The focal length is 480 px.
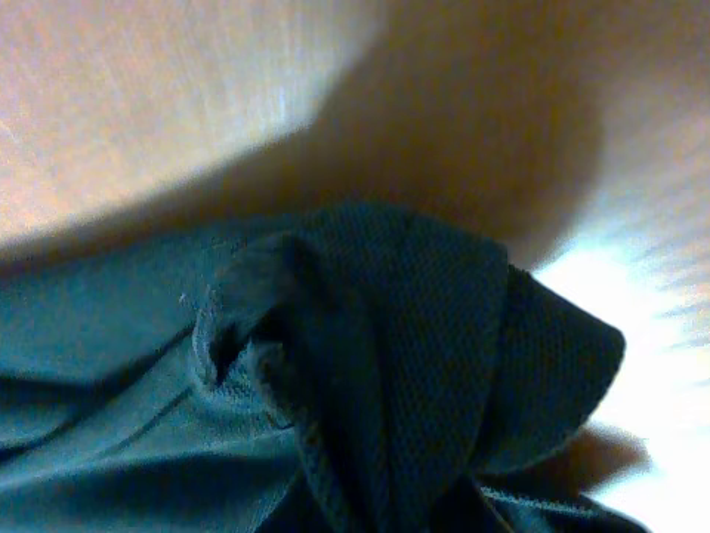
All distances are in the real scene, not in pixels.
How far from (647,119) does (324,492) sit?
0.068 m

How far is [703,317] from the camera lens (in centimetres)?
8.0

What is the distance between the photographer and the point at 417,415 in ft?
0.234

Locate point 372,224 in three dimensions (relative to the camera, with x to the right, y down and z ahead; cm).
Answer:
(0.3, -0.7, 8.4)

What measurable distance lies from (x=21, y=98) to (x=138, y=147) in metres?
0.024

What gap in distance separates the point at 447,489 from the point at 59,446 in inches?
4.74

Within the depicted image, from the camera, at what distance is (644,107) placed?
6.5 cm

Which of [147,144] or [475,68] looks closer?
[475,68]

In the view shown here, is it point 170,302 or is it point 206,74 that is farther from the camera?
point 170,302

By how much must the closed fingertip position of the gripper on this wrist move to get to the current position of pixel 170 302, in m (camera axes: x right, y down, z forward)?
(-0.045, -0.027, 0.011)

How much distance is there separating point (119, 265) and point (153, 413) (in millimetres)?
39

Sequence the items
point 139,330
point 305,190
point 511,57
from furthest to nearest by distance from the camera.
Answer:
1. point 139,330
2. point 305,190
3. point 511,57

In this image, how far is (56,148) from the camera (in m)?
0.098

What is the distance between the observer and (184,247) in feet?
0.323

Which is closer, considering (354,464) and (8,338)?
(354,464)

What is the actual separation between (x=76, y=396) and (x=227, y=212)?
7.5cm

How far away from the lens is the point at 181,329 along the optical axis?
0.110m

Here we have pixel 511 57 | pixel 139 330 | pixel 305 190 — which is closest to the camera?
pixel 511 57

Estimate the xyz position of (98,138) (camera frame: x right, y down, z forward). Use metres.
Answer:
(-0.049, -0.024, 0.094)

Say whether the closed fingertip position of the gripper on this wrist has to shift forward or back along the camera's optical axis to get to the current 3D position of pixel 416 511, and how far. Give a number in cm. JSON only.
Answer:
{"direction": "back", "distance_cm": 2.9}

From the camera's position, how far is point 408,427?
0.232 ft

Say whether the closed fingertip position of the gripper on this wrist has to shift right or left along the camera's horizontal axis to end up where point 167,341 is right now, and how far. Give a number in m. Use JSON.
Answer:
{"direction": "left", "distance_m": 0.049}

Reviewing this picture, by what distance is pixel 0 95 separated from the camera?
0.095 meters

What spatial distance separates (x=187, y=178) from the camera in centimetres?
9.4

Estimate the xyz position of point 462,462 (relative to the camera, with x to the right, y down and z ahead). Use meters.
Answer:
(0.016, 0.028, 0.068)

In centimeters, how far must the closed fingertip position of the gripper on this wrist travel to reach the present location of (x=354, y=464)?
2.7

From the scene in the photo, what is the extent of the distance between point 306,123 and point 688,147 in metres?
0.059
